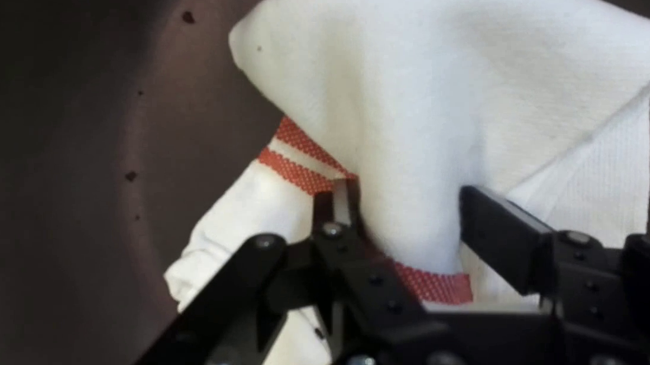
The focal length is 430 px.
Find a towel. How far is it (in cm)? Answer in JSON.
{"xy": [421, 64], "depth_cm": 13.2}
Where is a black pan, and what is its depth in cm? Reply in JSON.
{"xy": [203, 94], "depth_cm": 16.9}
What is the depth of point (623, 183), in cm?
14.7
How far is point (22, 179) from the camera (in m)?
0.15
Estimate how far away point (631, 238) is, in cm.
12.1
